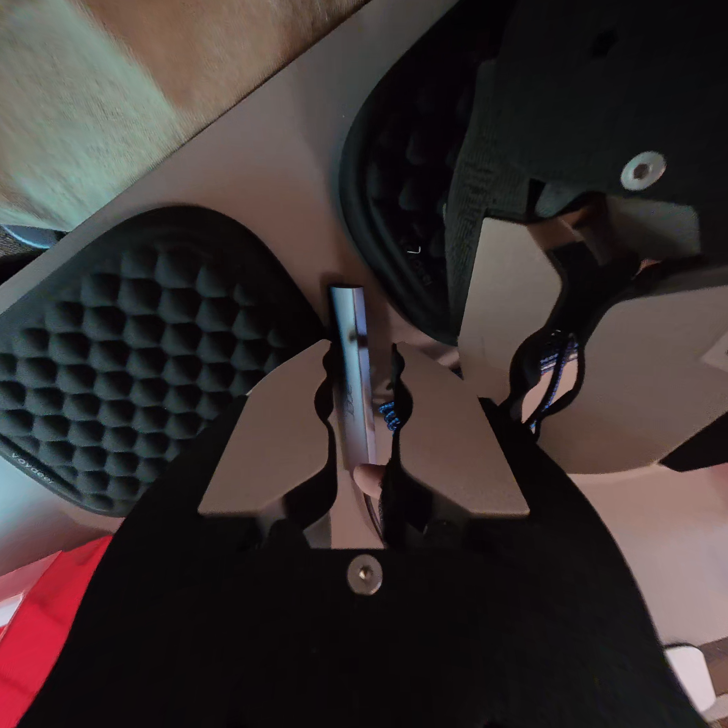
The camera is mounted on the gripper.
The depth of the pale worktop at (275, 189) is 137 millimeters.
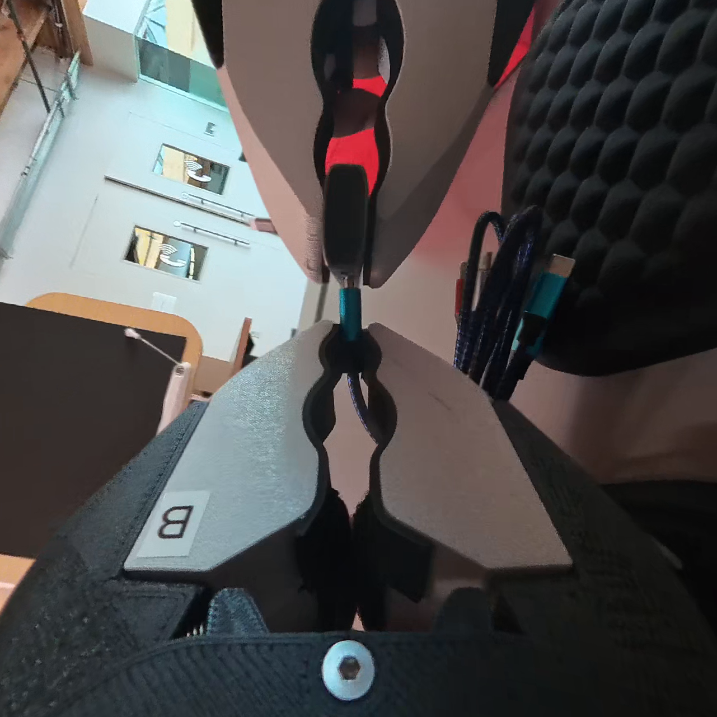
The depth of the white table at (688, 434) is 123 millimeters.
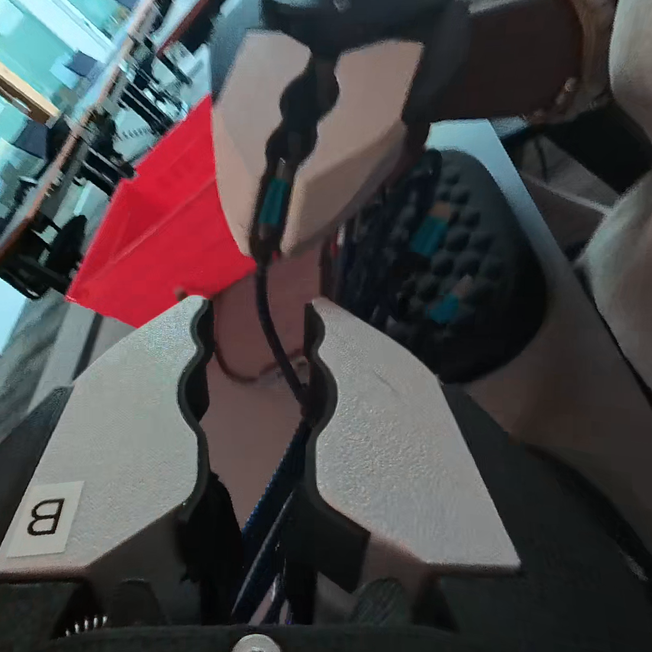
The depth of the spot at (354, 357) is 103 millimeters.
